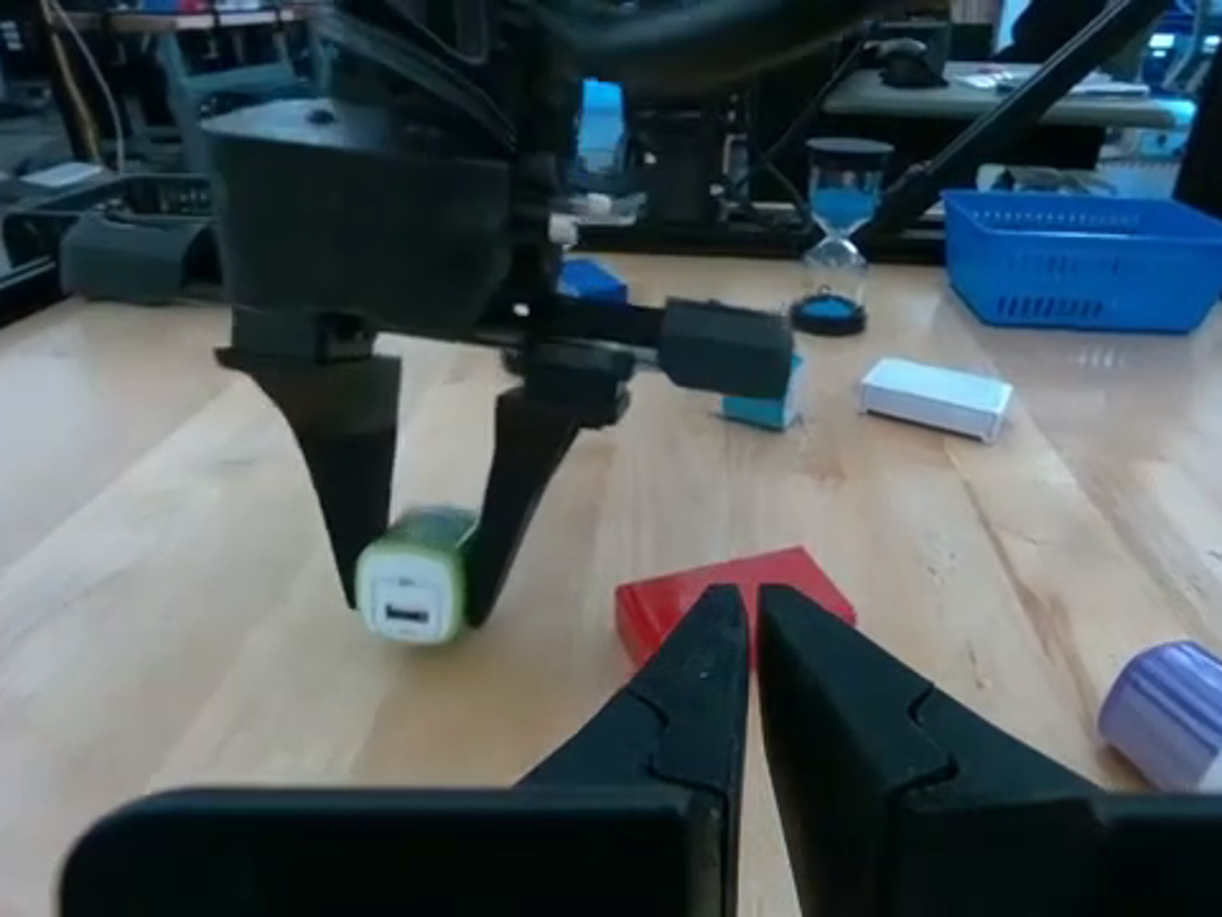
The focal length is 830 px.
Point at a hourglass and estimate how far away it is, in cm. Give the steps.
Pixel: (849, 161)
Endpoints: (831, 335), (849, 139)
Apparent span = √((849 - 831)² + (335 - 139)²) = 197 px
Real span ≈ 10.1 cm
Depth = focal length × real span / apparent span = 830 × 10.1 / 197 = 42.6 cm
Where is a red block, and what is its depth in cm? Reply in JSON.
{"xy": [655, 599], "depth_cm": 23.3}
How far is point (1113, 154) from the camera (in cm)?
87.6
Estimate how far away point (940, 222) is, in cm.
58.8
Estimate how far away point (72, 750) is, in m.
0.203
